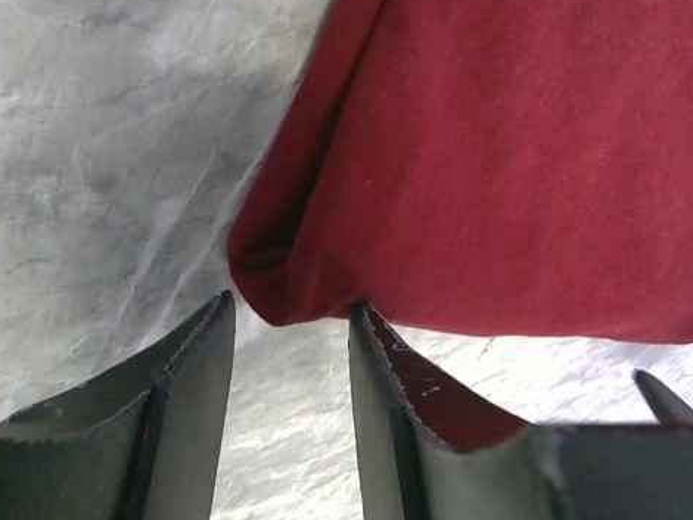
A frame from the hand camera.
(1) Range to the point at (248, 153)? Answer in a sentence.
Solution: The range from the camera to the point at (248, 153) is 13.4 cm.
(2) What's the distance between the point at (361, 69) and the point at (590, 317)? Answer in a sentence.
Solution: The distance from the point at (361, 69) to the point at (590, 317) is 15.2 cm.
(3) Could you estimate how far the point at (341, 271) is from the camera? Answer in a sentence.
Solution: The point at (341, 271) has a depth from the camera of 15.5 cm.
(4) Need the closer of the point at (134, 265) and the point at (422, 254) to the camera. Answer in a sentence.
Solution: Looking at the point at (134, 265) and the point at (422, 254), what sits nearer the lens is the point at (134, 265).
